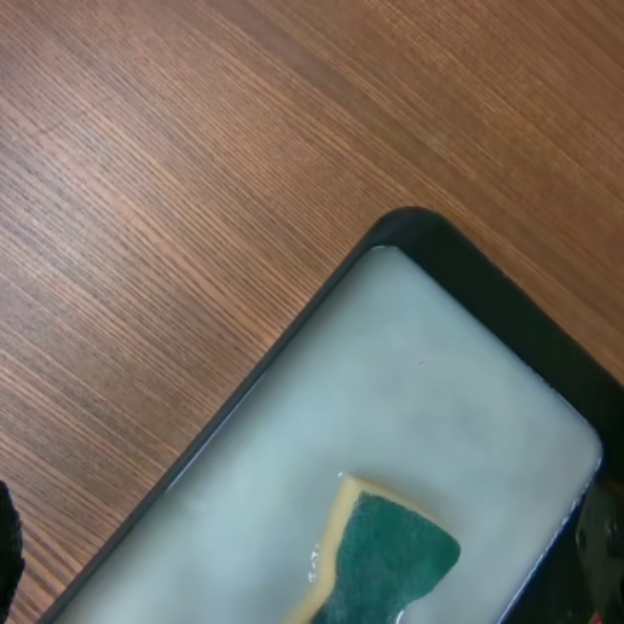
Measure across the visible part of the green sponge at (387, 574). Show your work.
True size: about 4.9 cm
Edges: (321, 549), (428, 590)
Size in pixels = sqrt((428 - 321)^2 + (590 - 549)^2) = 115 px
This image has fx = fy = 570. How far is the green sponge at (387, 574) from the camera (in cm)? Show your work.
Depth = focal length * true size / size in pixels = 570 * 4.9 / 115 = 24.3 cm
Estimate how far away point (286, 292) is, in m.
0.281
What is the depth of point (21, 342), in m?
0.252
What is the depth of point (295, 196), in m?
0.289
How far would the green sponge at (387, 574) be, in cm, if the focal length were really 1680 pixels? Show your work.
Depth = focal length * true size / size in pixels = 1680 * 4.9 / 115 = 71.6 cm
